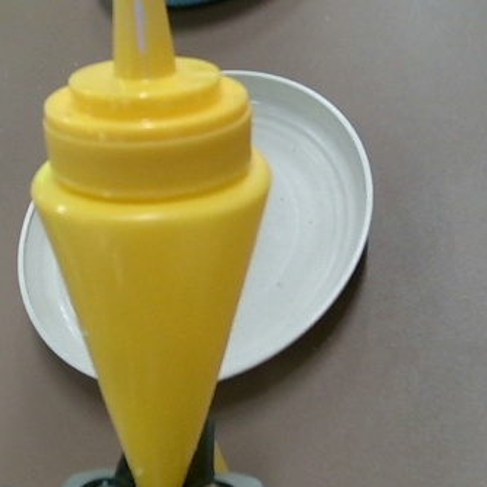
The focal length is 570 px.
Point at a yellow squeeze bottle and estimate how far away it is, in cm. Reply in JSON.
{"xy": [149, 190], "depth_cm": 9.2}
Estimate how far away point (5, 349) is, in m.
0.323
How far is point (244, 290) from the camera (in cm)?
29.1
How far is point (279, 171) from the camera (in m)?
0.320
